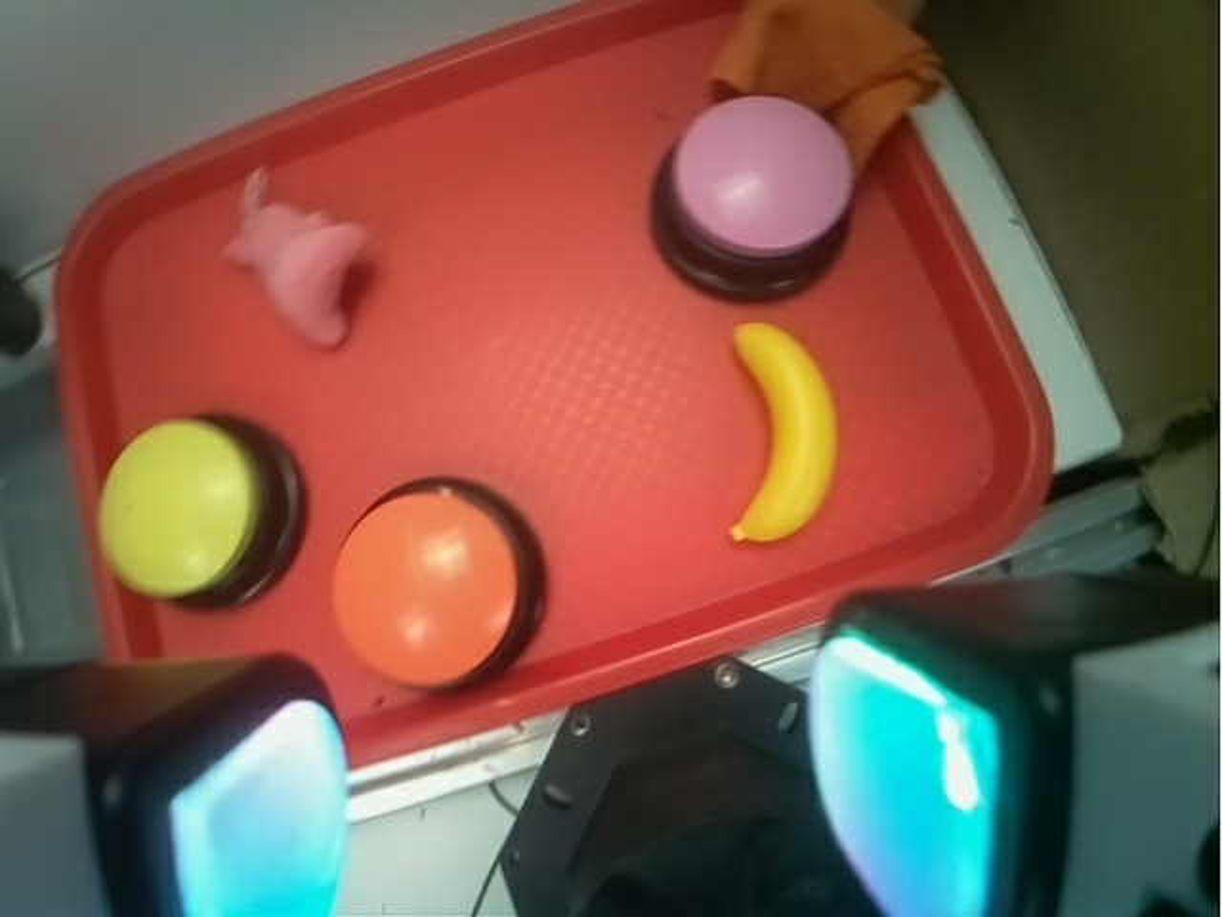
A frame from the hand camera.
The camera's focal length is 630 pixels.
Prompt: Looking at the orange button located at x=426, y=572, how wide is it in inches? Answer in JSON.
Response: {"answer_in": 3}

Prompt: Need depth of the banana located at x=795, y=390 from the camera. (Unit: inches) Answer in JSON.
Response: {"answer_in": 10}

